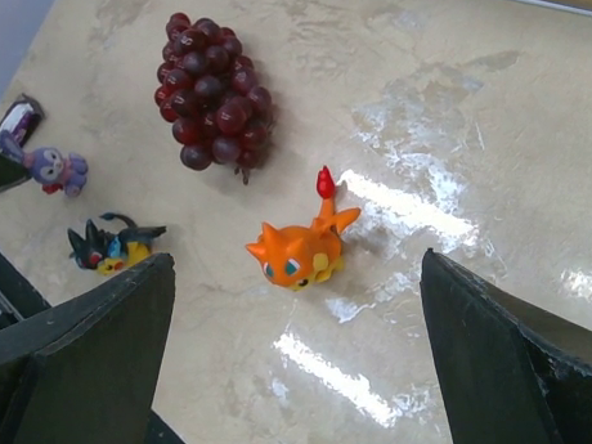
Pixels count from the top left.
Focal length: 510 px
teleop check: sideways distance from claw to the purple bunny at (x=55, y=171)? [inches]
left: 8.9 inches
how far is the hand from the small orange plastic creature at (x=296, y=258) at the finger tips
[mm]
143 millimeters
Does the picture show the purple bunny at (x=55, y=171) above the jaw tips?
yes
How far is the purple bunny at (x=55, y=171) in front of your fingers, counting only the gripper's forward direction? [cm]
23.9 centimeters
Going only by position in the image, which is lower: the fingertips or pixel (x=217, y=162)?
the fingertips
